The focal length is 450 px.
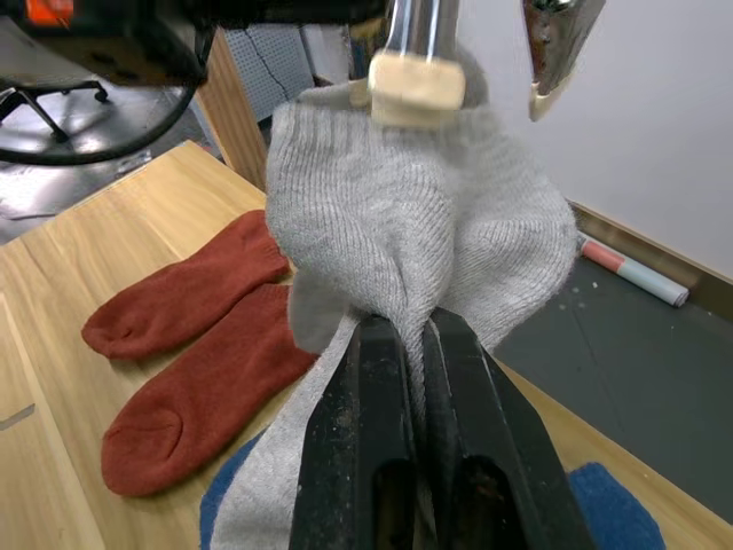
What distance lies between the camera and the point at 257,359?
0.306 m

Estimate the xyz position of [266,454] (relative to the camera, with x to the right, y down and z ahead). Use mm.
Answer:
(-22, 41, 98)

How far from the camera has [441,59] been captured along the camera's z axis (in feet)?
0.340

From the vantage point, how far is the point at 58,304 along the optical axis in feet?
1.258

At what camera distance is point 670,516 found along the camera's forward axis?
0.213 meters

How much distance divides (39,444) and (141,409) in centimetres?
8.5

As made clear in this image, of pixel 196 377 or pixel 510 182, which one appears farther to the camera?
pixel 196 377

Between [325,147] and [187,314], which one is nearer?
[325,147]

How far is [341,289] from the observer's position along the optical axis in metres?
0.099

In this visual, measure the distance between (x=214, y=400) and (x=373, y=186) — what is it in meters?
0.234

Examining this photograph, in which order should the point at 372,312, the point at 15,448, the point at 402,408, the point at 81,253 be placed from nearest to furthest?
the point at 402,408
the point at 372,312
the point at 15,448
the point at 81,253

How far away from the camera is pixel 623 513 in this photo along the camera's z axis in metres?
0.213

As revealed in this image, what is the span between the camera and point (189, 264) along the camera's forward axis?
1.268 ft

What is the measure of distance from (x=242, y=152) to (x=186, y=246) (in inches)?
4.92

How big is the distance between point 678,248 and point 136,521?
1109 mm

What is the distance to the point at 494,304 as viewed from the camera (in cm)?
11.1

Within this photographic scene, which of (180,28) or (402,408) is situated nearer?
(402,408)

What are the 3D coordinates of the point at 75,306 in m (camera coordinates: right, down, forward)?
(-0.249, 0.031, 0.379)

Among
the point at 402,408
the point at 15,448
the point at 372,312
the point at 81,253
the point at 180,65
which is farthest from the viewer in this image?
the point at 81,253

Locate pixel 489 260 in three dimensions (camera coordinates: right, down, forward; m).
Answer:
(0.031, -0.002, 0.110)

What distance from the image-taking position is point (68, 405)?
1.053 feet

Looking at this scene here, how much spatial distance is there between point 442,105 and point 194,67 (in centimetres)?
7.7

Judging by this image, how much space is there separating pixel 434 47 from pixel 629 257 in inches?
46.18
